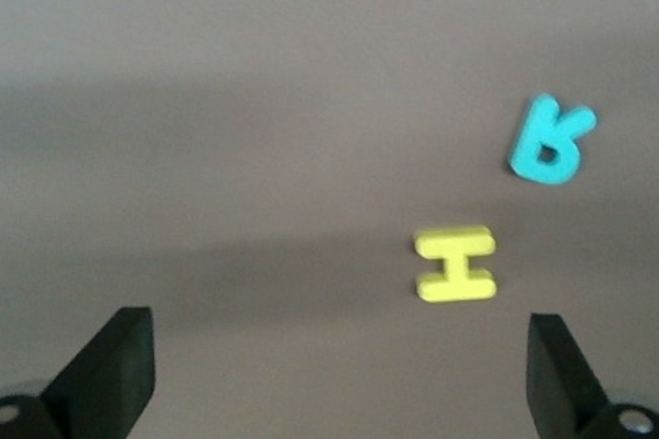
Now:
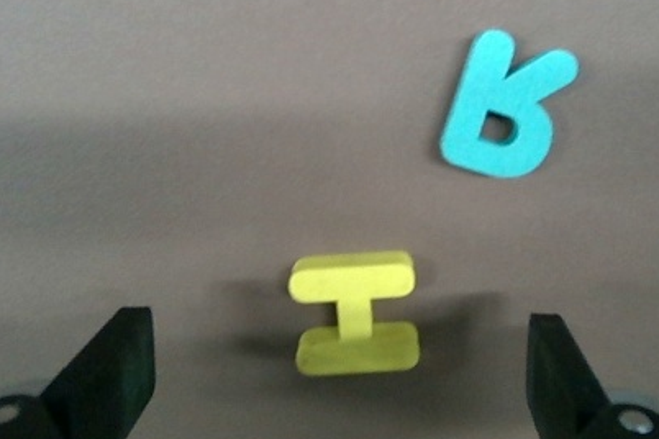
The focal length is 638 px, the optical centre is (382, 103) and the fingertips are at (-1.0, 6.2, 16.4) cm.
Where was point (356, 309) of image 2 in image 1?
[457, 262]
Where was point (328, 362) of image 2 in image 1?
[439, 293]
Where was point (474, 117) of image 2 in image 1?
[532, 147]
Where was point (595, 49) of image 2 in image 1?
[607, 108]
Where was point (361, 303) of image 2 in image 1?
[460, 259]
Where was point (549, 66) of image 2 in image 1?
[579, 118]
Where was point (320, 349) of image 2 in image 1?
[433, 286]
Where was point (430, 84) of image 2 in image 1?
[504, 125]
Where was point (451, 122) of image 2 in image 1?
[517, 149]
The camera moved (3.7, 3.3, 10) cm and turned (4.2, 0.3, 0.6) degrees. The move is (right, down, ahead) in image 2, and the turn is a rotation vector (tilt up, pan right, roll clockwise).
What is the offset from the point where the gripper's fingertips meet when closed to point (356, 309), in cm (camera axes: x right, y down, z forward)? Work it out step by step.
Match in image 1: (457, 262)
Lens distortion: small
Corrected for the turn = (457, 262) rotated by (-4.2, -0.3, -0.6) degrees = (457, 312)
Parallax in x = 457 - 356 = 101 px
Pixels from centre = 457 - 382 = 75 px
Depth = (focal length × move right - pixels from centre × move ahead) / parallax = (638 × 3.7 - 75 × 10) / 101 = (2360.6 - 750) / 101 = 1610.6 / 101 = 15.9 cm
Right of the camera = (x - centre x) × depth / focal length = (356 - 382) × 15.9 / 638 = -0.6 cm
Down from the camera = (y - centre y) × depth / focal length = (309 - 103) × 15.9 / 638 = 5.1 cm
Offset = (right, down, depth) - fingertips = (-0.6, 5.1, 15.9) - (-1.0, 6.2, 16.4) = (0.4, -1.1, -0.5) cm
Would the fingertips close on that exact spot? maybe
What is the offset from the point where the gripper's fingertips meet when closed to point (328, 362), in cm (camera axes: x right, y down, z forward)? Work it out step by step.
Match in image 1: (439, 293)
Lens distortion: small
Corrected for the turn = (439, 293) rotated by (-4.2, -0.3, -0.6) degrees = (439, 344)
Parallax in x = 439 - 328 = 111 px
Pixels from centre = 439 - 382 = 57 px
Depth = (focal length × move right - pixels from centre × move ahead) / parallax = (638 × 3.7 - 57 × 10) / 111 = (2360.6 - 570) / 111 = 1790.6 / 111 = 16.1 cm
Right of the camera = (x - centre x) × depth / focal length = (328 - 382) × 16.1 / 638 = -1.4 cm
Down from the camera = (y - centre y) × depth / focal length = (362 - 103) × 16.1 / 638 = 6.5 cm
Offset = (right, down, depth) - fingertips = (-1.4, 6.5, 16.1) - (-1.0, 6.2, 16.4) = (-0.4, 0.3, -0.3) cm
Would the fingertips close on that exact spot? yes
